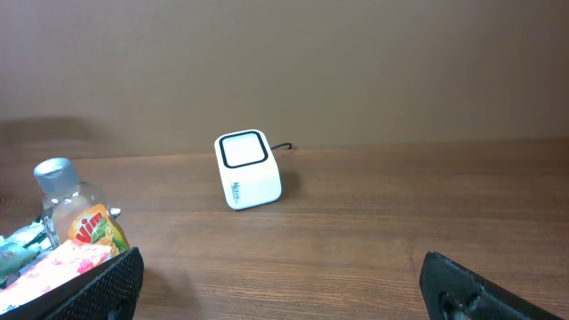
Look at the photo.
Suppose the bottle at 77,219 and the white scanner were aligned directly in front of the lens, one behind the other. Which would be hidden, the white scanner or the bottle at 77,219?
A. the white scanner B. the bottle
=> A
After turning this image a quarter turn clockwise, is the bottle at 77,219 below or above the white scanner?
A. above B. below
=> A
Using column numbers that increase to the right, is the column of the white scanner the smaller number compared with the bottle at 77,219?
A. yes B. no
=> B
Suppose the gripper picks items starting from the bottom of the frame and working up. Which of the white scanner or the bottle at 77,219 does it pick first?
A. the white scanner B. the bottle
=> B
